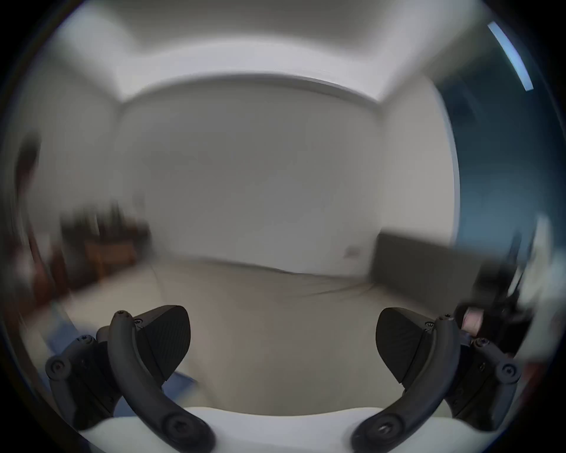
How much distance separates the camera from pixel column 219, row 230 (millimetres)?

Its depth is about 1382 mm.

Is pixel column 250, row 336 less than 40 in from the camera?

yes

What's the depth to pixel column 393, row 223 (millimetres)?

It's about 1360 mm away.

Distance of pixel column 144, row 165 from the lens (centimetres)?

Roughly 114.7 cm.

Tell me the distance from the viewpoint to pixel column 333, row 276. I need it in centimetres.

Estimated at 164.9 cm.

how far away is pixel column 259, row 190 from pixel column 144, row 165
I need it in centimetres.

The distance is about 116.7 cm.

